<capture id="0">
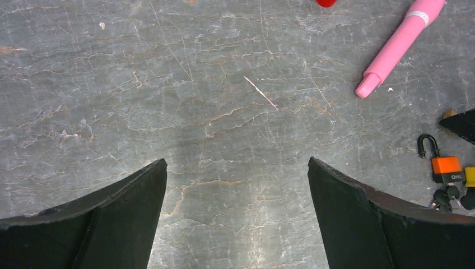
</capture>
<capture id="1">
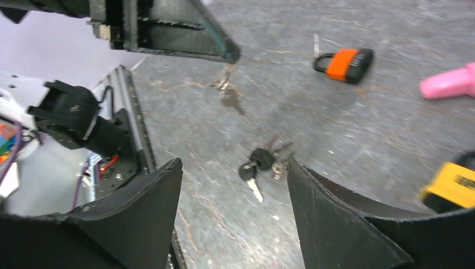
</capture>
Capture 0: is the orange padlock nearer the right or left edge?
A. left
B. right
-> B
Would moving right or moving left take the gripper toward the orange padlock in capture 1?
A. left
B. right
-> B
